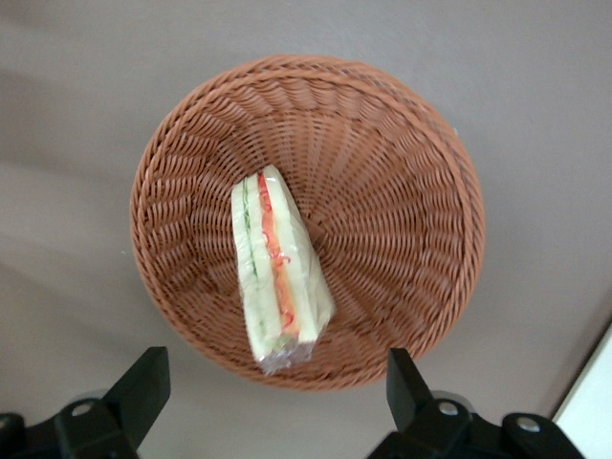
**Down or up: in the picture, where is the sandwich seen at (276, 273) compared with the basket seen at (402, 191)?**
Down

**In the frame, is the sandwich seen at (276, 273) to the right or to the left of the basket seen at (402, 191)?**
Left

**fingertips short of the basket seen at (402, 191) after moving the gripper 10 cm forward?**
Yes

